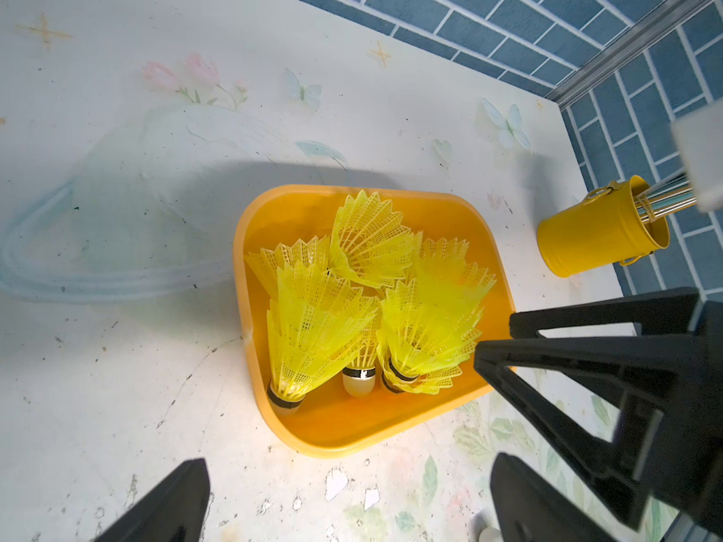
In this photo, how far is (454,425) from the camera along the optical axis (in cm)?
30.2

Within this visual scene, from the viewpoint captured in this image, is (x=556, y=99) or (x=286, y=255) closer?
(x=286, y=255)

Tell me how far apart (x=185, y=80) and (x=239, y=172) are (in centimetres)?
8.6

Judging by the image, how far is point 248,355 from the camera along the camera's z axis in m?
0.163

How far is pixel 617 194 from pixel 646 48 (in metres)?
0.357

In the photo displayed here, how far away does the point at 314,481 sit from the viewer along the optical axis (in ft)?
0.724

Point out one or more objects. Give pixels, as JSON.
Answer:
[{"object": "storage box", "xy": [337, 432]}]

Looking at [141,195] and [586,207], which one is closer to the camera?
[141,195]

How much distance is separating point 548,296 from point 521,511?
440mm

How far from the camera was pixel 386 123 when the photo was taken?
1.240 feet

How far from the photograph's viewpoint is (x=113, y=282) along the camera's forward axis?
7.65 inches

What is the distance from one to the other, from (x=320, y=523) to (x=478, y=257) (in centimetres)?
25.2

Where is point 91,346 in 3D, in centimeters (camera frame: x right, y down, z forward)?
(-16.8, 4.4, 17.9)

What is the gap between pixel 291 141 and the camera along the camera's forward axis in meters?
0.300

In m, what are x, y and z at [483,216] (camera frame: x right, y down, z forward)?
(0.164, -0.068, 0.425)

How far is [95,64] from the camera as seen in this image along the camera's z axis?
9.03 inches

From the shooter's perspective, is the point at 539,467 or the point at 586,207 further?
the point at 586,207

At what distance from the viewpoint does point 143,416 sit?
18.2 centimetres
